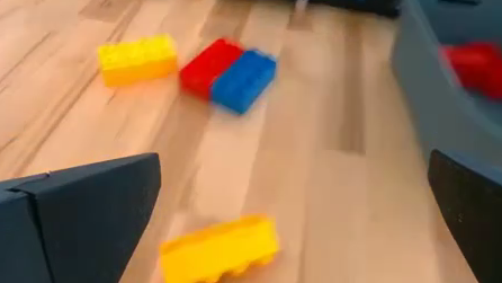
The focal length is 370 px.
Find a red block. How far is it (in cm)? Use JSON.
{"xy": [211, 67], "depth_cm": 31.7}
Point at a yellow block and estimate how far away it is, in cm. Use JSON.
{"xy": [218, 244], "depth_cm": 20.8}
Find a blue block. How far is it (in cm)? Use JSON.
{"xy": [243, 81], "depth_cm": 31.0}
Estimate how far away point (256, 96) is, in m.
0.318
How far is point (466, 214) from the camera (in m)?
0.089
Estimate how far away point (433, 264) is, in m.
0.238
